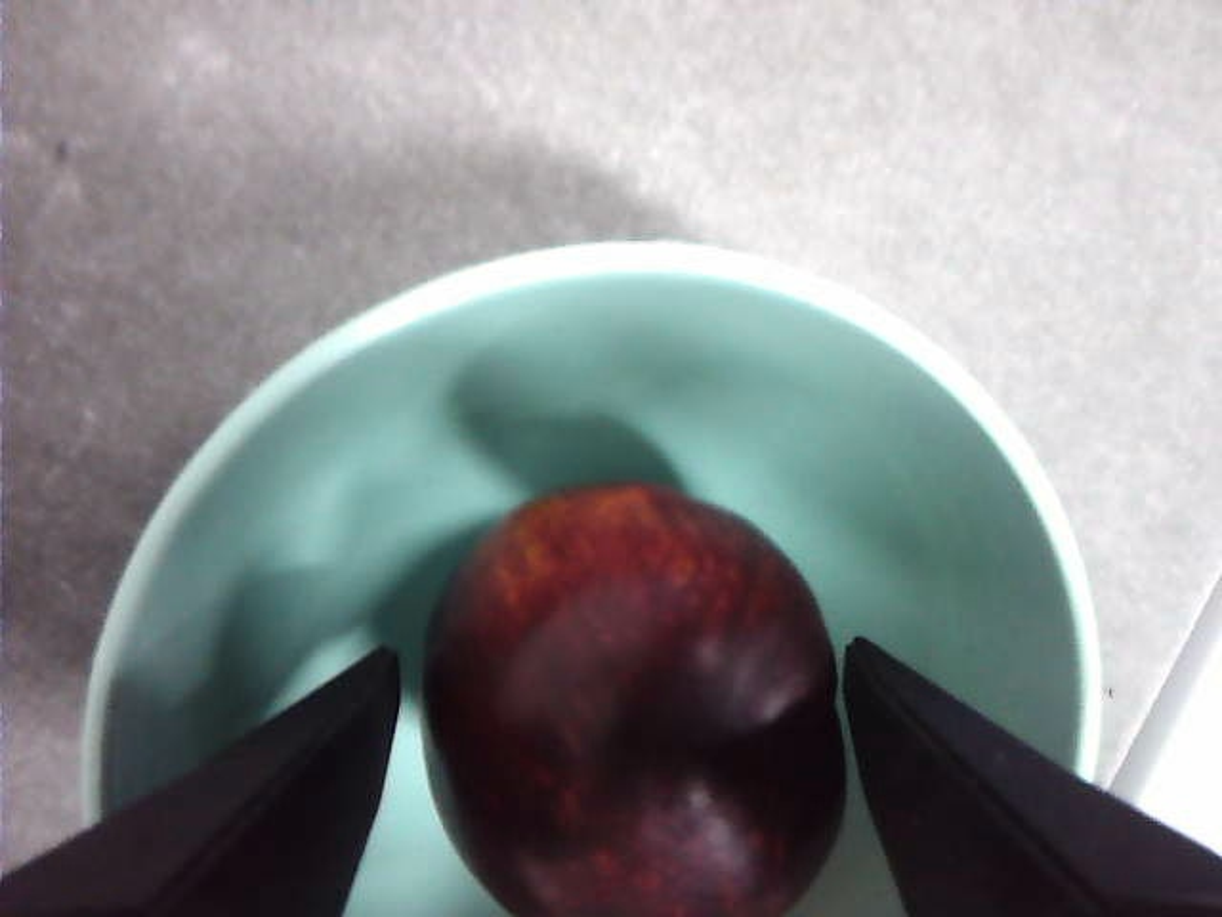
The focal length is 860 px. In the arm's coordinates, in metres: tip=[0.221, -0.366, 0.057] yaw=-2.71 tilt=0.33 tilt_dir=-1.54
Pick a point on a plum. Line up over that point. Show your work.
Plum: at (636, 702)
Going straight down, the gripper lands at: (632, 667)
Gap right in the image ≈ -0.003 m
Gap up in the image ≈ 0.003 m
Image right, in the arm's axes = (cos(yaw), sin(yaw)) = (cos(-2.71), sin(-2.71)) = (-0.908, -0.418)
Image up, in the arm's axes = (-sin(yaw), cos(yaw)) = (0.418, -0.908)
Move = gap right × image right + gap up × image up = -0.003 × (-0.908, -0.418) + 0.003 × (0.418, -0.908) = (0.004, -0.001) m
New position = tip + move = (0.221, -0.366) + (0.004, -0.001) = (0.225, -0.367) m
Length of the move = √(0.004² + (-0.001)²) = 0.004 m
Already lined up (within 0.02 m)? 0.004 < 0.02, so yes
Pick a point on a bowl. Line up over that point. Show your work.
Bowl: at (287, 497)
Going straight down, the gripper lands at: (632, 667)
Gap right in the image ≈ -0.046 m
Gap up in the image ≈ 0.025 m
Image right, in the arm's axes = (cos(yaw), sin(yaw)) = (cos(-2.71), sin(-2.71)) = (-0.908, -0.418)
Image up, in the arm's axes = (-sin(yaw), cos(yaw)) = (0.418, -0.908)
Move = gap right × image right + gap up × image up = -0.046 × (-0.908, -0.418) + 0.025 × (0.418, -0.908) = (0.052, -0.003) m
New position = tip + move = (0.221, -0.366) + (0.052, -0.003) = (0.273, -0.369) m
Length of the move = √(0.052² + (-0.003)²) = 0.052 m
Already lined up (within 0.02 m)? 0.052 ≥ 0.02, so no
